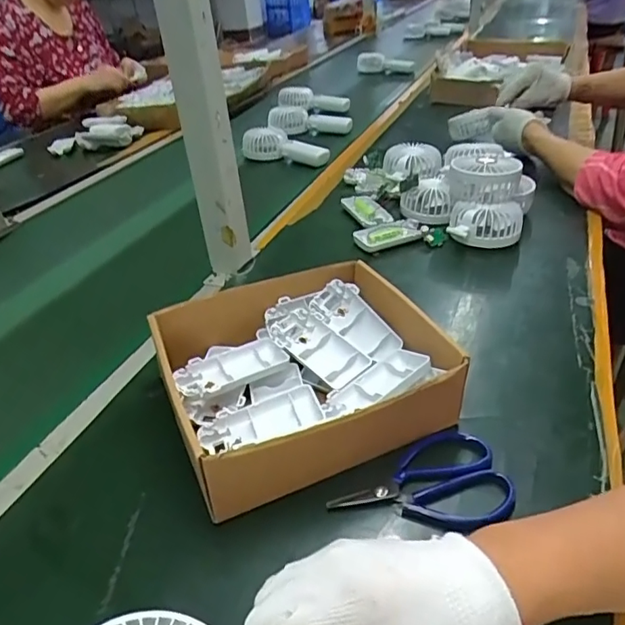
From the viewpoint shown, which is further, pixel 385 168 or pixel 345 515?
pixel 385 168

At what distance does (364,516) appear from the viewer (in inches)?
14.39

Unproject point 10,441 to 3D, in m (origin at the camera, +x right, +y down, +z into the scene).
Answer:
(-0.349, 0.149, 0.611)

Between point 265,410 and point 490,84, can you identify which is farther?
point 490,84

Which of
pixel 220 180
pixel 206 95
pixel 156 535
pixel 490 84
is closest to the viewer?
pixel 156 535

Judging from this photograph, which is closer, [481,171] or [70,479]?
[70,479]

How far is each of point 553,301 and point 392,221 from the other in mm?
230

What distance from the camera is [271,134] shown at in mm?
947

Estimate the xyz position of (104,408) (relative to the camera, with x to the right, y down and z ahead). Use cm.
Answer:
(-18.0, 8.3, 45.5)

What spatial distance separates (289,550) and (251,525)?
31 mm

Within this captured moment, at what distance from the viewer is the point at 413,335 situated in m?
0.453

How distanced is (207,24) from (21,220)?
0.511 metres

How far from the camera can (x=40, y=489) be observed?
39.7cm

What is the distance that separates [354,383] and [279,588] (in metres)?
0.192

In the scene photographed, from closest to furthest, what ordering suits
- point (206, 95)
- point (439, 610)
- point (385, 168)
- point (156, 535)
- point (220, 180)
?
point (439, 610)
point (156, 535)
point (206, 95)
point (220, 180)
point (385, 168)

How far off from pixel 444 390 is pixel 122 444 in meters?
0.257

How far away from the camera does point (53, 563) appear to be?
0.345 metres

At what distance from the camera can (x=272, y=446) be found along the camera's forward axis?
0.336 metres

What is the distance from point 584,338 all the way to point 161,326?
1.307ft

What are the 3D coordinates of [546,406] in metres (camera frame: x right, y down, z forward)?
(0.198, 0.080, 0.446)

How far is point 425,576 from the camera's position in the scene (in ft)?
0.797

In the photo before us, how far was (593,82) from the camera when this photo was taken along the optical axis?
944 millimetres

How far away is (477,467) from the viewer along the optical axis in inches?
15.24
